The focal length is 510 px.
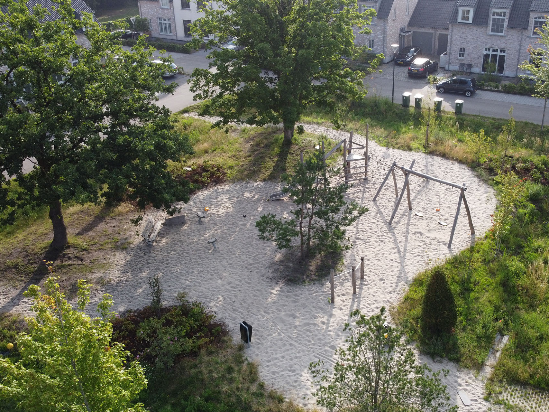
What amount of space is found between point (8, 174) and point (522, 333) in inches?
556

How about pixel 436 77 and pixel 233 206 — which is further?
pixel 436 77

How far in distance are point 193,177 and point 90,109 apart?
676 cm

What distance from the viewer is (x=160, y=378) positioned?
12111 mm

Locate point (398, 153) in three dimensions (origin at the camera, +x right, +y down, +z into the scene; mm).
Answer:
(5415, -2293, 22389)

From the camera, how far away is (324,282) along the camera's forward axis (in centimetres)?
1513

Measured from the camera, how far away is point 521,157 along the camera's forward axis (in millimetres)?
21205

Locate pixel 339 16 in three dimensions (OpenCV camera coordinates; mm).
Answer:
(2554, -7451, 20196)

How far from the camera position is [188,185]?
16432 millimetres

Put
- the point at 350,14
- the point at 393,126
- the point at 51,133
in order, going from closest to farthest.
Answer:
1. the point at 51,133
2. the point at 350,14
3. the point at 393,126

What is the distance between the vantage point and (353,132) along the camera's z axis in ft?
81.0

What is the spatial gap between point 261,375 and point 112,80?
9.22m

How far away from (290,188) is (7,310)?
347 inches

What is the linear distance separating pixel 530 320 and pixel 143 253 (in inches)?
459

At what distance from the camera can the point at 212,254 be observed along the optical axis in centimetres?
1664

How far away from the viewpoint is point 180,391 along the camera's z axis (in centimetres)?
1183

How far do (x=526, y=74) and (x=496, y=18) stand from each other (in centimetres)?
393

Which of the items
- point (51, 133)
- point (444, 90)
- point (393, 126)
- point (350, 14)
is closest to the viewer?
point (51, 133)

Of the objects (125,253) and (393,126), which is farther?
(393,126)

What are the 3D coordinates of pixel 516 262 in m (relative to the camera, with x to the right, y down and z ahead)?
(7.22, 1.69, 15.26)

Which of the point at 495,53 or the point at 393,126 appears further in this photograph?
the point at 495,53

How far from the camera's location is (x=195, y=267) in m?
16.1

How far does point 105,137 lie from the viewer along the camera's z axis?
15680 millimetres
